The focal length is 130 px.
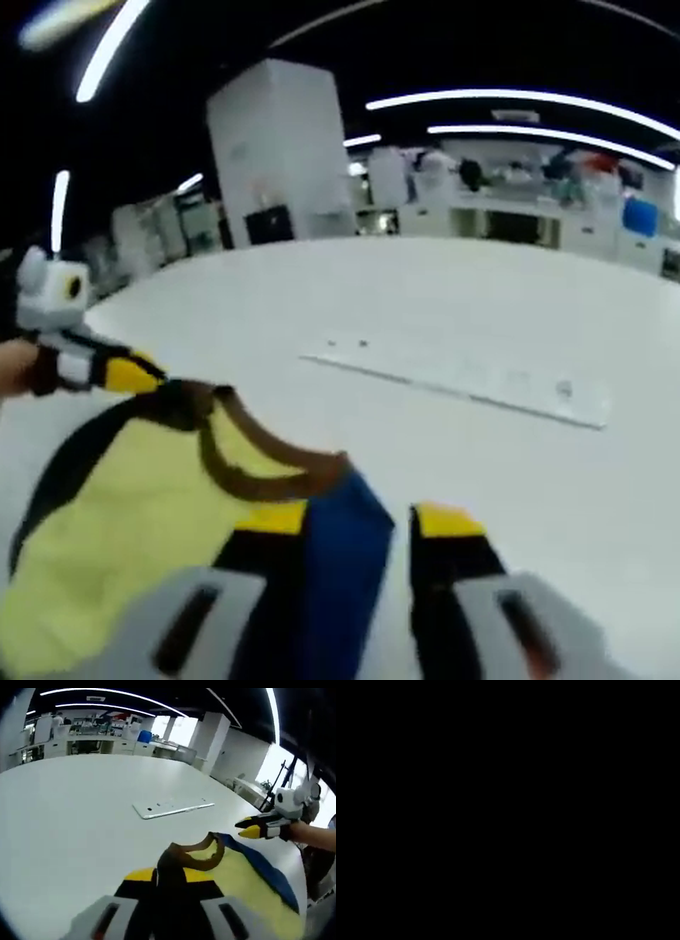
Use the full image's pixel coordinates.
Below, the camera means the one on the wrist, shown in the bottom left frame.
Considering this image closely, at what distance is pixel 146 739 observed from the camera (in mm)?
2135

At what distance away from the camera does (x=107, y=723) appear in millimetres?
4046

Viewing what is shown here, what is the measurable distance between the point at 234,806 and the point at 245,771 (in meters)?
4.721

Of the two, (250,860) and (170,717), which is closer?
(250,860)

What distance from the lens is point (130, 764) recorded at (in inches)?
21.55

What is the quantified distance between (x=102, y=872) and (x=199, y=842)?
190 millimetres

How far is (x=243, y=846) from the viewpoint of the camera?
0.266 metres

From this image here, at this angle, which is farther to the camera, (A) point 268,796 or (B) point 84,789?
(A) point 268,796

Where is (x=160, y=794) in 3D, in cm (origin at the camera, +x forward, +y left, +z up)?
(37.0, 2.4, 5.7)

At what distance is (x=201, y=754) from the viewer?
397.9 centimetres

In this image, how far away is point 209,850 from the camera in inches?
8.76

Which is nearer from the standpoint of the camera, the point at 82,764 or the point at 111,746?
the point at 82,764

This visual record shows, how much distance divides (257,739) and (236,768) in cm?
165.1

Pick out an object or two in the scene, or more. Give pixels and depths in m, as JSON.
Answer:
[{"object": "garment", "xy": [239, 885], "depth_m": 0.171}, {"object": "table", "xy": [62, 825], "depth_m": 0.164}]

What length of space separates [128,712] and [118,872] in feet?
25.097

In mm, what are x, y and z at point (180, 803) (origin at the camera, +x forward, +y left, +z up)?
(364, -37, 32)

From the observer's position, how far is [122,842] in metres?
0.190

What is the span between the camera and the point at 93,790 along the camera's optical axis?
0.924 ft
